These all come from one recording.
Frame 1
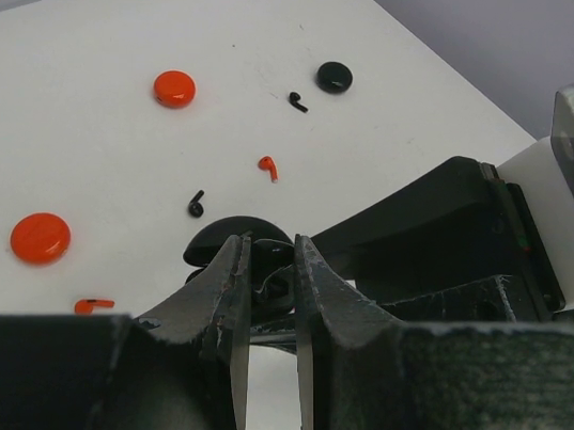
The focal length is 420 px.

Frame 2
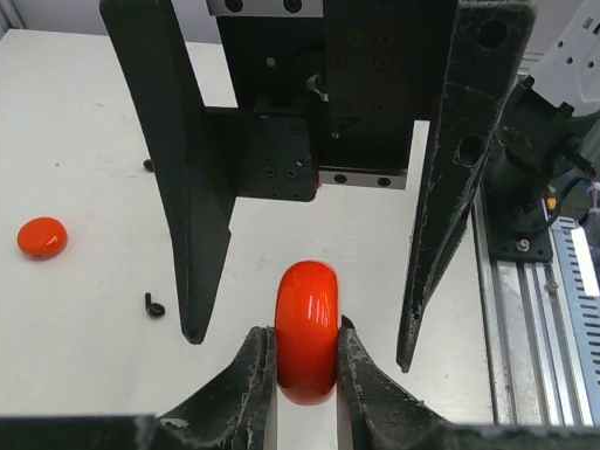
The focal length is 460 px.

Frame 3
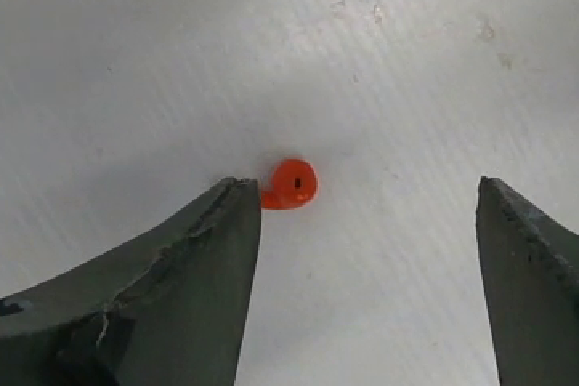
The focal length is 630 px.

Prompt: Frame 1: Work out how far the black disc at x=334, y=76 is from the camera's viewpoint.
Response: 56.2 centimetres.

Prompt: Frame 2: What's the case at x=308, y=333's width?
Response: 1.9 centimetres.

